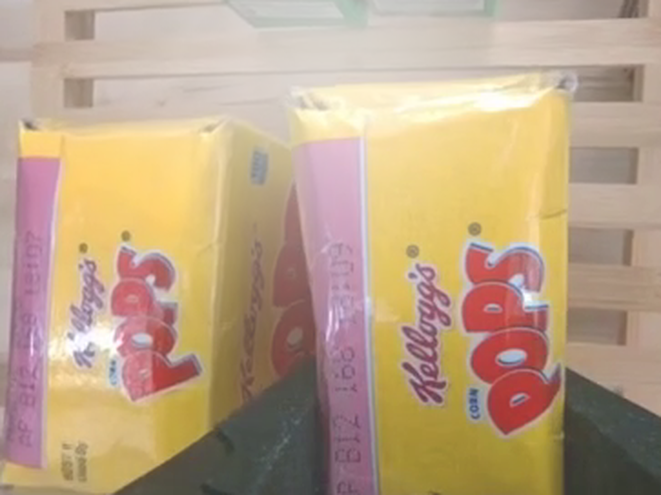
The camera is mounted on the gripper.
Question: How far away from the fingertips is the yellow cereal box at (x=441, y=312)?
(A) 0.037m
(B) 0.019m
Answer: A

